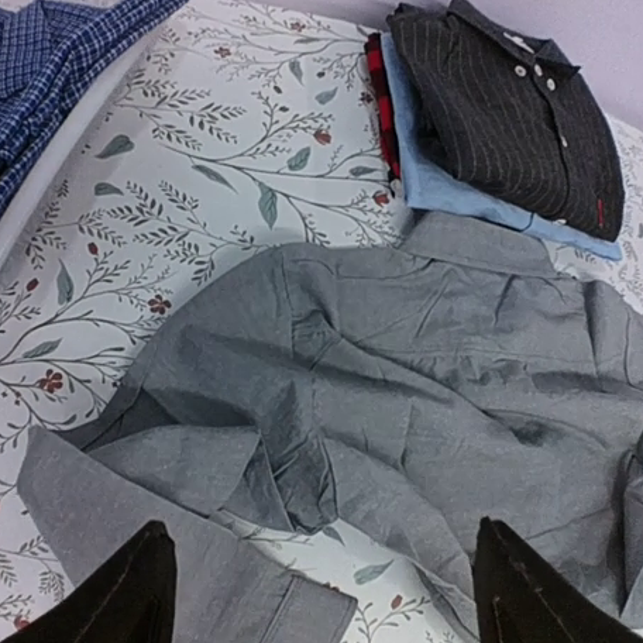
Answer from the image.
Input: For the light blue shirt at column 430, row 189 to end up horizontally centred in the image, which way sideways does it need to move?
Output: left
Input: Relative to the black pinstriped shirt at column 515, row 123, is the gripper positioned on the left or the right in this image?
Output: left
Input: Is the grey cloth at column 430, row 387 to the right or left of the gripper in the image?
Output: right
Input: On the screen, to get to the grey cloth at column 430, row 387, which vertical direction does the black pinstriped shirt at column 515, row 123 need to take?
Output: down
